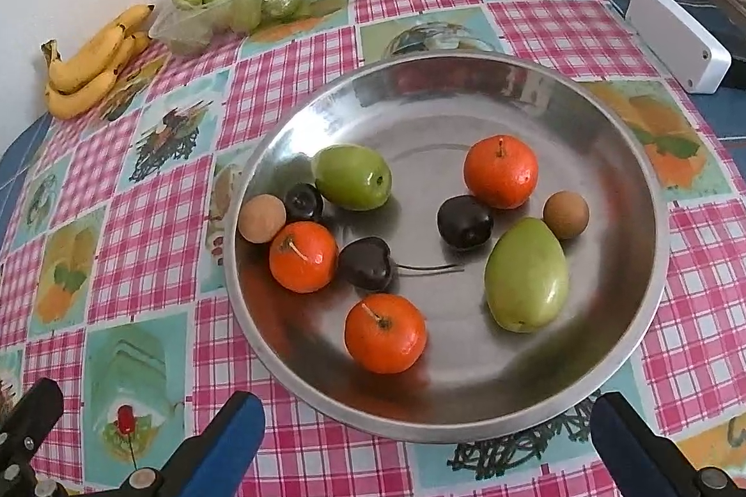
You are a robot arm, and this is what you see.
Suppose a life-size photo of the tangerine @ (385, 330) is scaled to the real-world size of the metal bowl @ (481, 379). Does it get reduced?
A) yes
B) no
B
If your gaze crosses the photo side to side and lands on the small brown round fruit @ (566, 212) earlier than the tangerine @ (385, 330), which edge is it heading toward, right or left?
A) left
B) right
A
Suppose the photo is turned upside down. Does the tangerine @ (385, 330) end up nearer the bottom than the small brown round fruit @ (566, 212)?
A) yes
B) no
B
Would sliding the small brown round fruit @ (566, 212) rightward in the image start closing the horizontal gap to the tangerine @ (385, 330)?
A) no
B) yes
A
